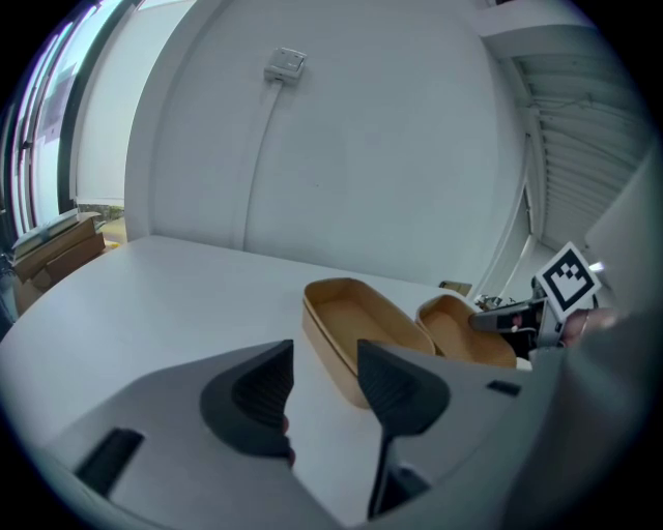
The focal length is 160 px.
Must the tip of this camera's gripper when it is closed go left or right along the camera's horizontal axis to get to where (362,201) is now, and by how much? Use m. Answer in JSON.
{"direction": "right", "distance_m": 0.090}

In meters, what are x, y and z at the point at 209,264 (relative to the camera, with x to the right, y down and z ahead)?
(-0.267, 0.002, 0.294)

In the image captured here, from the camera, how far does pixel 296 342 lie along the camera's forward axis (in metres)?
0.21

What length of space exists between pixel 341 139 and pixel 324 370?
522 mm

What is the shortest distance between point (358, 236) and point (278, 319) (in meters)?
0.38

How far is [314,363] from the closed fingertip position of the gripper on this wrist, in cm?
12.3

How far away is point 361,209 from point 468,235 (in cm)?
80.0

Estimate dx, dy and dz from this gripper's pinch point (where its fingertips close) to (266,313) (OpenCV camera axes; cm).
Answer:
(-11.5, 3.0, 13.4)

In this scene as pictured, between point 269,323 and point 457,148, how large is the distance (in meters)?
0.92

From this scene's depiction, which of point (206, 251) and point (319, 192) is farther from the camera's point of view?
point (319, 192)

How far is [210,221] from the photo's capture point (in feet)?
1.17

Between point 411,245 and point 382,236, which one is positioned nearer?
point 382,236

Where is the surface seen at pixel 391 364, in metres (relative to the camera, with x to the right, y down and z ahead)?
(0.028, 0.047, 0.062)

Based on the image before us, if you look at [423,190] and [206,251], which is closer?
[206,251]

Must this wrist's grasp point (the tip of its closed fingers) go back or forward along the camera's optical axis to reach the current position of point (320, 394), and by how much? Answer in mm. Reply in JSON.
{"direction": "forward", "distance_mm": 47}

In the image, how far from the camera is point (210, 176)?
307 mm

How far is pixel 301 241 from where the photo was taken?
466 mm

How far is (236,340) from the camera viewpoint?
18.3 centimetres

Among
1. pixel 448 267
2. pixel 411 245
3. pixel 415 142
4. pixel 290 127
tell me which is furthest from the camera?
pixel 448 267

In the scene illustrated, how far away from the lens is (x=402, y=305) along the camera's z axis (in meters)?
0.39

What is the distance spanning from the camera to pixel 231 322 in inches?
8.00

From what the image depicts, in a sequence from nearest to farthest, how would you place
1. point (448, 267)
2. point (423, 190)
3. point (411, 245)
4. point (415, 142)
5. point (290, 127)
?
point (290, 127)
point (415, 142)
point (423, 190)
point (411, 245)
point (448, 267)

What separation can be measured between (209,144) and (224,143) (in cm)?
3.9

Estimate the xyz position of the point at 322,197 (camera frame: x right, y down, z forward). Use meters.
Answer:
(-0.023, -0.191, 0.425)

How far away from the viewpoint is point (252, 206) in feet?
1.24

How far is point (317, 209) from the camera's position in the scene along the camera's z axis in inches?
17.20

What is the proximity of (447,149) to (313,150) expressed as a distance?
1.830ft
